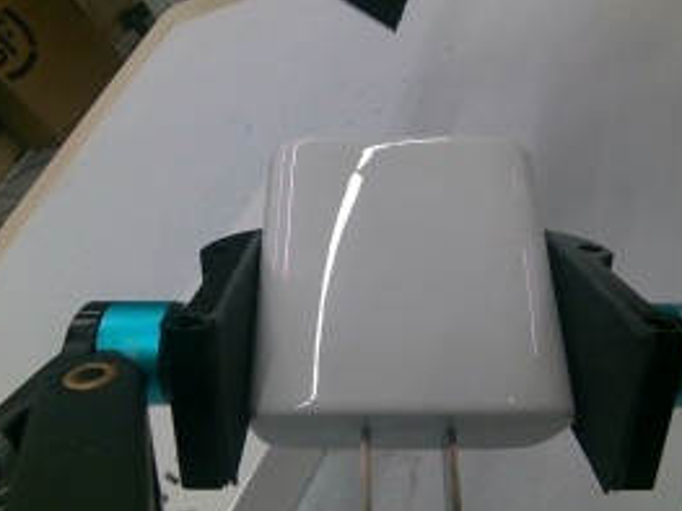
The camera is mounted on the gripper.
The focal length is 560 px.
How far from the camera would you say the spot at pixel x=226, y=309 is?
8.2 centimeters

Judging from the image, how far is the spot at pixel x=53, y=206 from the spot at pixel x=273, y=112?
20.0 centimeters

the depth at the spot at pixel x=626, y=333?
7.5 centimeters

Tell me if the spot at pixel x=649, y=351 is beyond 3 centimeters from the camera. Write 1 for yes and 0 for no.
1

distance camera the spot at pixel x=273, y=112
38.1 centimeters

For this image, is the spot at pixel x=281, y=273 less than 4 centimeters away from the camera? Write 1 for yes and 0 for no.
0

